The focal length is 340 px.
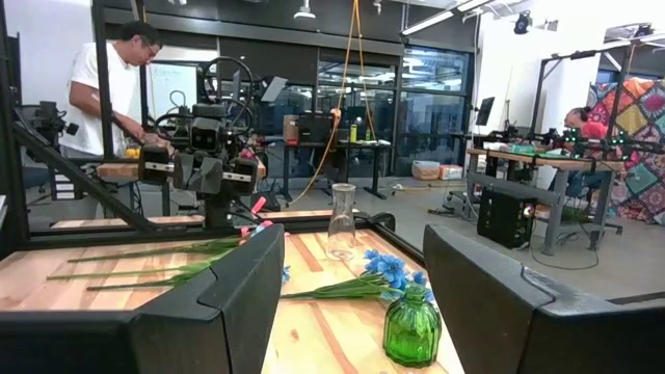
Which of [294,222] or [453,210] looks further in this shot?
[453,210]

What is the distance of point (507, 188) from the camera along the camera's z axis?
3.321 metres

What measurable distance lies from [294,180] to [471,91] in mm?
3204

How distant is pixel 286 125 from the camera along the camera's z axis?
441.7 cm

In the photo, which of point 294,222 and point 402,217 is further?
point 402,217

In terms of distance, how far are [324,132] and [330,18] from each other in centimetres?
181.9

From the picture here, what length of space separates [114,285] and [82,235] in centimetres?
24.0

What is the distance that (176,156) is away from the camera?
537 mm

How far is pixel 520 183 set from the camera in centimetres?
321.1

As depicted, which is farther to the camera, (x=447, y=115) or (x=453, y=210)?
(x=447, y=115)

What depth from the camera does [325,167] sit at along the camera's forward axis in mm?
4916

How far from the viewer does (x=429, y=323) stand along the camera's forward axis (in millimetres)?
378

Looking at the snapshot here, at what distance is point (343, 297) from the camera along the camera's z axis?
51.4cm

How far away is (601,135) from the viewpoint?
323.2cm

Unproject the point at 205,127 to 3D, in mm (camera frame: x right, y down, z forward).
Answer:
(-205, -92, 552)

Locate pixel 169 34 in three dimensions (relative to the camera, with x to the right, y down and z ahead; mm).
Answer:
(-2233, -2065, 4652)

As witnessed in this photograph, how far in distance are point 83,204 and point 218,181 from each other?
154.4 centimetres

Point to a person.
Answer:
(115, 83)
